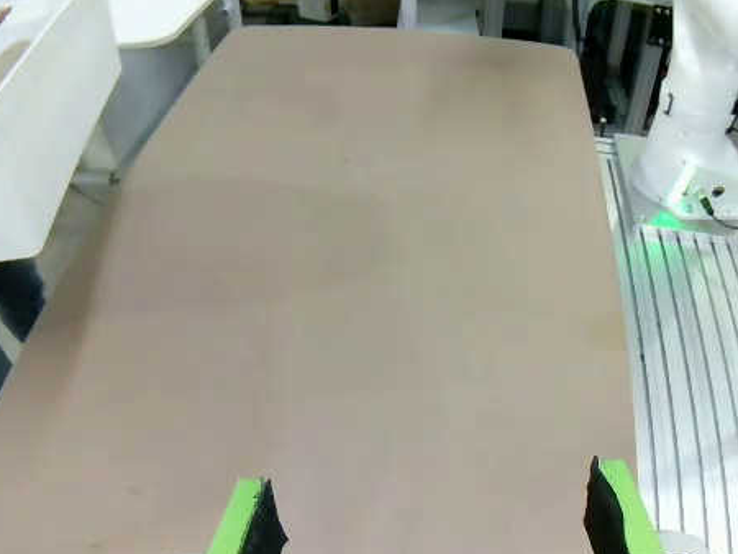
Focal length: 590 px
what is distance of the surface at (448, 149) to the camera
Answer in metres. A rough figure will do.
0.74 m

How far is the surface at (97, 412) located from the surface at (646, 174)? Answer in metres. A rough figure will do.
0.84 m

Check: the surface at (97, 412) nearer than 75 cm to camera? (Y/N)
Y

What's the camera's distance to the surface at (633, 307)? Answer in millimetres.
743 mm

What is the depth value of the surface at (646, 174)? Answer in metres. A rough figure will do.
0.88 m

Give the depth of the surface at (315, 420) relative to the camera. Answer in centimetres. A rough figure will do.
49 cm

